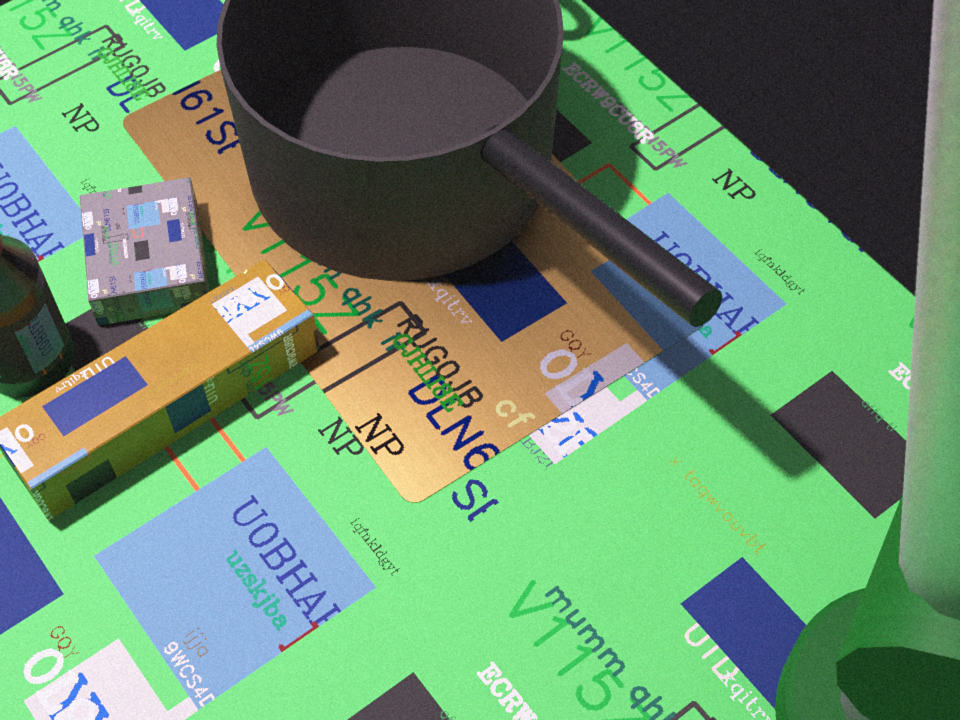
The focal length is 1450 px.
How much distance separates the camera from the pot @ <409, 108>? around 953 mm
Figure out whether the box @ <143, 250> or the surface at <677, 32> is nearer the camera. the box @ <143, 250>
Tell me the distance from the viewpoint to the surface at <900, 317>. around 869 mm
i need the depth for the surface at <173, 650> around 758 mm
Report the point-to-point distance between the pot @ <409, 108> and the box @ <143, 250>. around 204 mm
